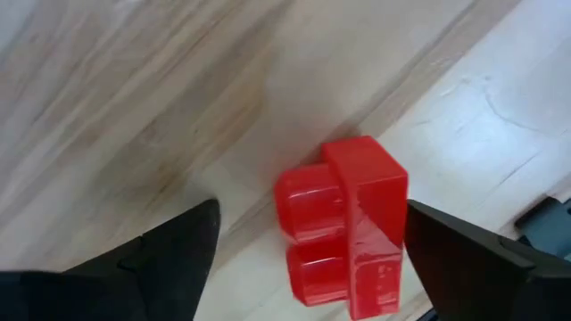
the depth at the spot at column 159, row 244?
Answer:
It's 6.9 centimetres away.
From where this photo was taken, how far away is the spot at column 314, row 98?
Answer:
9.9 centimetres from the camera.
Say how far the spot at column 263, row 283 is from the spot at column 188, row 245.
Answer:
Around 6.2 centimetres.
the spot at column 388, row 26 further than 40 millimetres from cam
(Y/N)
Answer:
Y
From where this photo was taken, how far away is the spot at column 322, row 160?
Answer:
Its depth is about 11.0 centimetres.
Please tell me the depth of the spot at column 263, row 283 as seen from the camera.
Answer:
Roughly 13.0 centimetres.
